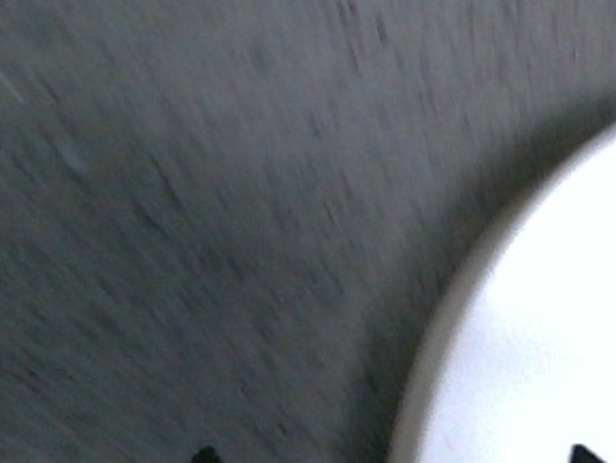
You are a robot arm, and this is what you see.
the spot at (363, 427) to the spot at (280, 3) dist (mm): 82
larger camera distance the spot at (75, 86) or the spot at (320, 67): spot at (320, 67)
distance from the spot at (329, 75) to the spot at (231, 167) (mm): 28
